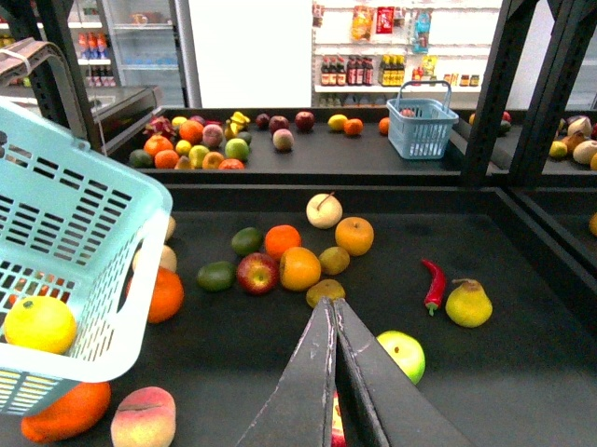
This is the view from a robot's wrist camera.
In the pointing direction, the distance still to close between the jaws and the lemon seen at (37, 323) is 228 mm.
In the end effector frame, the vertical misalignment between the approach axis and the lemon seen at (37, 323) is 231 mm down.
The lateral correction needed for the peach seen at (143, 417) is to the left.
To be level with the peach seen at (143, 417), the gripper must still advance 189 mm.
Compared with the jaws, the lemon seen at (37, 323) is off to the left.
